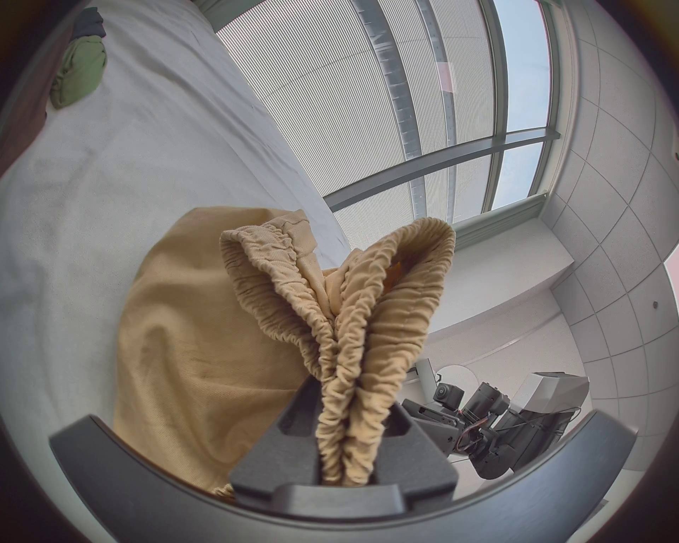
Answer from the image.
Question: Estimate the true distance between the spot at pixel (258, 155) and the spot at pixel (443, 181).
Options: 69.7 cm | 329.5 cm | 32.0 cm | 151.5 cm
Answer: 151.5 cm

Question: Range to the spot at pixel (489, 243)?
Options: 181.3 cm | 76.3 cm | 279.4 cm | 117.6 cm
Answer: 181.3 cm

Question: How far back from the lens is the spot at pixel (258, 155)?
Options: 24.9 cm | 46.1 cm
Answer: 46.1 cm

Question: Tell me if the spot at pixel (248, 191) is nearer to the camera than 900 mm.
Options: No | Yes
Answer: Yes

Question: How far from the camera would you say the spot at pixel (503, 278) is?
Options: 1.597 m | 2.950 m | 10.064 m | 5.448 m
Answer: 1.597 m

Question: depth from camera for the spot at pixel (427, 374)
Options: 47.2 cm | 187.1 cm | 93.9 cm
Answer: 187.1 cm

